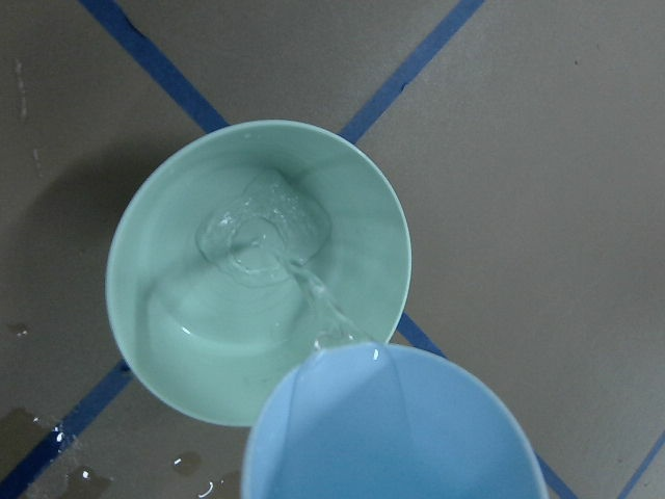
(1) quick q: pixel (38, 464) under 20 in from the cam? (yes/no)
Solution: Yes
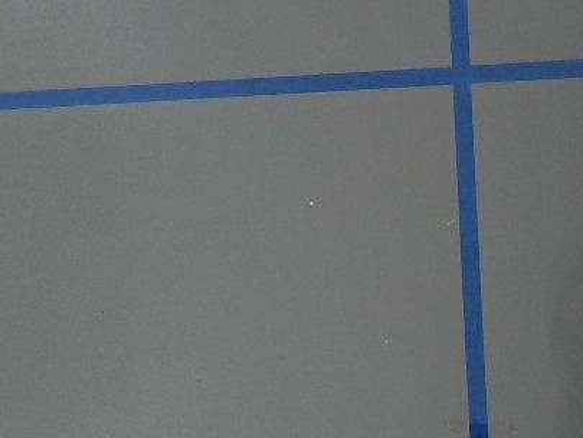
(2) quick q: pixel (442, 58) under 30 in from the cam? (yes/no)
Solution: Yes
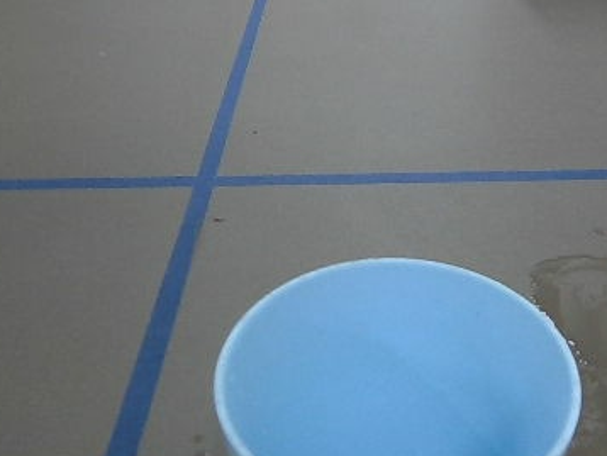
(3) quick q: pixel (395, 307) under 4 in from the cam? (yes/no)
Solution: No
